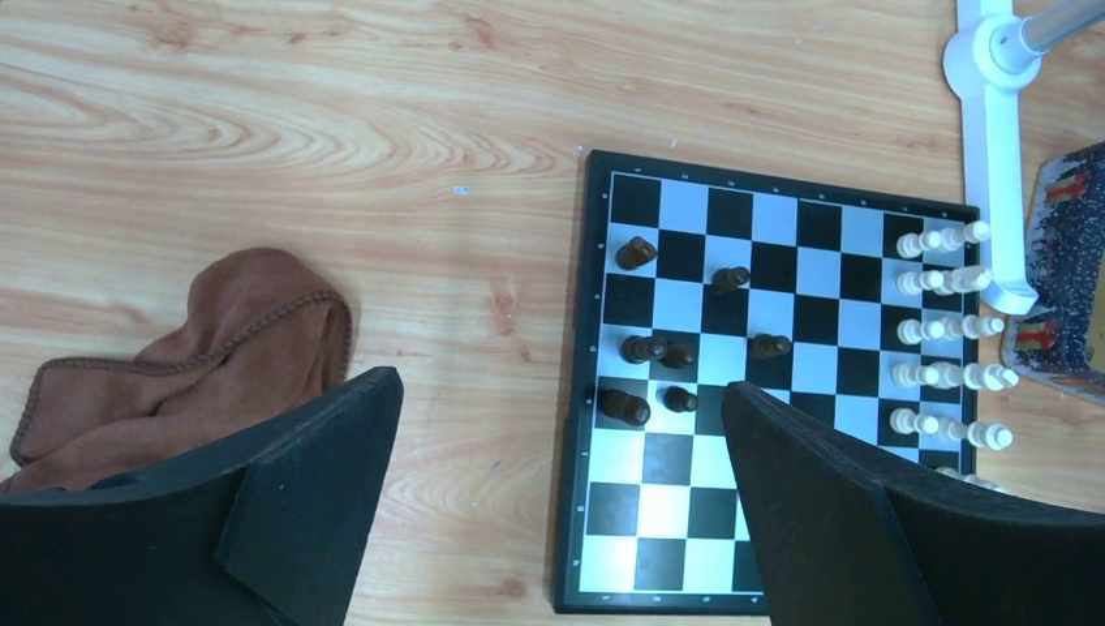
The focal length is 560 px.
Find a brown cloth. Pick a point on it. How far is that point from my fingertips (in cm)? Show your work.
Where the fingertips would meet: pixel (559, 388), depth ≈ 14.9 cm
Brown cloth: pixel (116, 414), depth ≈ 30.1 cm
Ahead = object depth − fingertip depth = 30.1 − 14.9 = 15.2 cm
Right of the fingertips ≈ -24.1 cm
Down from the fingertips ≈ 3.3 cm
Straight-line distance = √(ahead² + right² + down²) = √(15.2² + (-24.1)² + 3.3²) = 28.7 cm
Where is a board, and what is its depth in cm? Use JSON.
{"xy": [654, 548], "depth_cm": 33.9}
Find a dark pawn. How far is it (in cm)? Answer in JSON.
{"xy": [627, 407], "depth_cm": 29.9}
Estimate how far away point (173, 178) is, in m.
0.326
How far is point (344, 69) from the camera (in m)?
0.346
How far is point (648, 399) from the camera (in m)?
0.344
